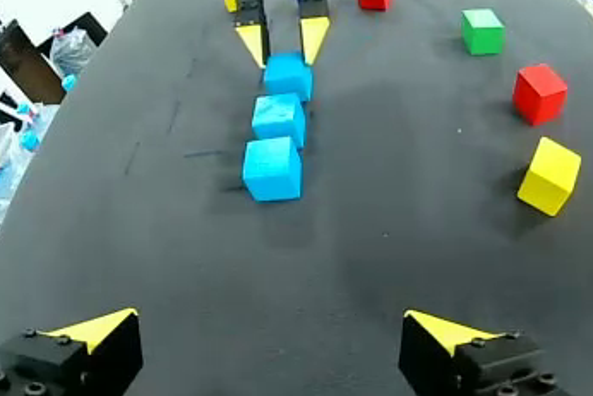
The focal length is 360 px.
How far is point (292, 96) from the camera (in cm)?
25.3
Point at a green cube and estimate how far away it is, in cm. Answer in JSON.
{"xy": [482, 30], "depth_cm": 24.2}
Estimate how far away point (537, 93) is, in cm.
19.1
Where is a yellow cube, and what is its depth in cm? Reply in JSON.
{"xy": [547, 189], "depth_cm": 16.3}
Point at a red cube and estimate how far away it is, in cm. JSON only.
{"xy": [539, 90], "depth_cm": 19.0}
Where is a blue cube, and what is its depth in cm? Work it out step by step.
Location: (273, 160)
Opposite edges: (271, 139), (271, 199)
Apparent size = 199 − 139 = 60 px
True size ≈ 3.9 cm
Depth = focal length × true size / apparent size = 360 × 3.9 / 60 = 23.4 cm
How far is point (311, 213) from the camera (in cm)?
22.8
